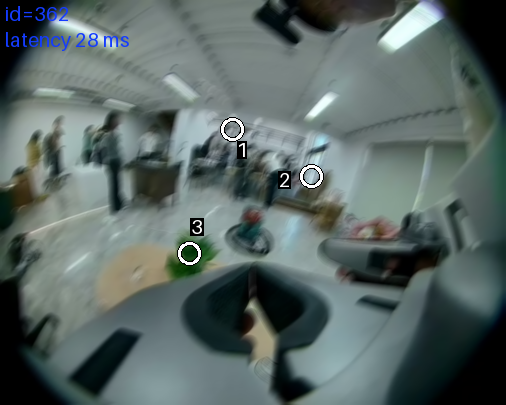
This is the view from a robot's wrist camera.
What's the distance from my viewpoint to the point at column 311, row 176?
Around 5.04 m

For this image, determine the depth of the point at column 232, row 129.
Around 4.97 m

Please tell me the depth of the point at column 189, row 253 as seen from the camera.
Around 0.40 m

